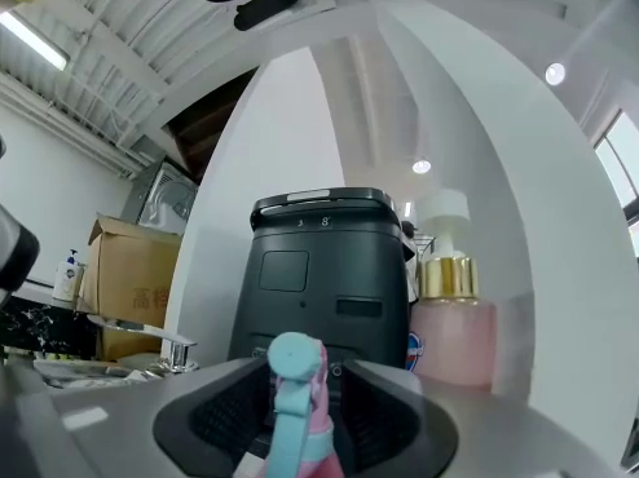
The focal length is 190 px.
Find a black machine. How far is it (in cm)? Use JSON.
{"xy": [325, 275], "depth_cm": 51.6}
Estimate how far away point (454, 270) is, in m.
0.095
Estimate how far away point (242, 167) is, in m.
0.839
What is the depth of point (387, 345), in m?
0.429
